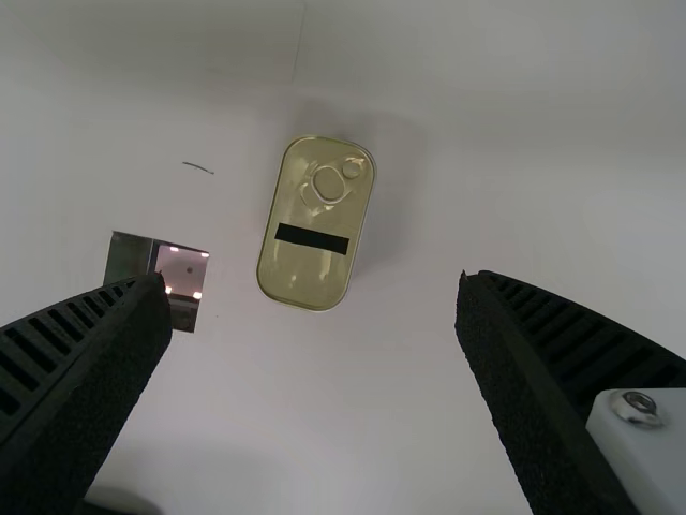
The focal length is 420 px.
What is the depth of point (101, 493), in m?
0.308
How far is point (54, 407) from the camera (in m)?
0.067
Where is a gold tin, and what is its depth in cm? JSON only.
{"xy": [327, 174], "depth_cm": 24.6}
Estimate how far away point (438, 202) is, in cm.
29.3
